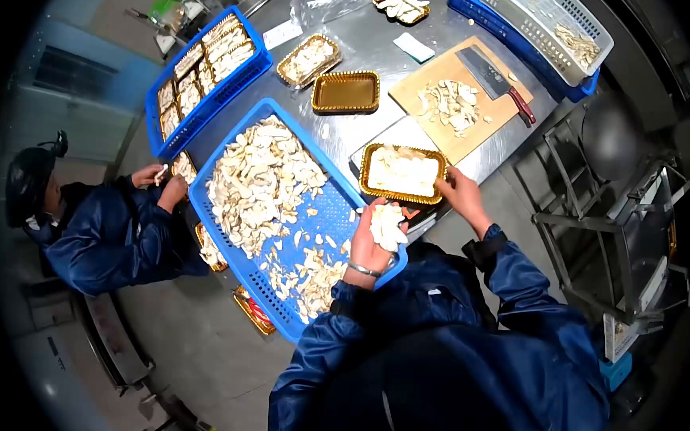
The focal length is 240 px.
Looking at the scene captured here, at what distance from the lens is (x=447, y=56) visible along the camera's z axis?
1.848ft

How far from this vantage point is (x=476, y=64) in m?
0.54

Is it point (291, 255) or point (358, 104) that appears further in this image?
point (291, 255)

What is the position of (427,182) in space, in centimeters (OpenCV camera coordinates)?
(18.5, -7.3, 52.3)

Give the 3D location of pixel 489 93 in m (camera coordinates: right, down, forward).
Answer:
(0.406, -0.346, 0.537)

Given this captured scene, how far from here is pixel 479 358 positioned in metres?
0.19

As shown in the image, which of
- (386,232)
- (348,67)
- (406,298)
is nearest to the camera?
(386,232)

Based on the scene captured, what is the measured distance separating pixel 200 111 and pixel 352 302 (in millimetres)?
781

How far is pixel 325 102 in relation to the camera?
2.084 feet

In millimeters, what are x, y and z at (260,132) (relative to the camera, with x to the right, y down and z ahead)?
(-242, -235, 636)

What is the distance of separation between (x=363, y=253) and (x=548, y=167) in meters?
1.45

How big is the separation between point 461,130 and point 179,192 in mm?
882

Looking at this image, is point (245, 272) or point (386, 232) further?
point (245, 272)

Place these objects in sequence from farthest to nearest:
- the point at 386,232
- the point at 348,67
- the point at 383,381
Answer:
1. the point at 348,67
2. the point at 386,232
3. the point at 383,381

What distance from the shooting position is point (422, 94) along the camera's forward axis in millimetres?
586

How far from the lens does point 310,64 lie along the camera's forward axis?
2.099 ft

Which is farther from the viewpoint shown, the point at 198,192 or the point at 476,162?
the point at 198,192

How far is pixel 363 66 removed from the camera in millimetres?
638

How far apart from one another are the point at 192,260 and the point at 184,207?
19.0 centimetres

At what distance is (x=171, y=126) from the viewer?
73.0 cm

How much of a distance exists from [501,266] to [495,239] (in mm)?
54

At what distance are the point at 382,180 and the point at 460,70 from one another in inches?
16.57

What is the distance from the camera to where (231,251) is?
2.194ft
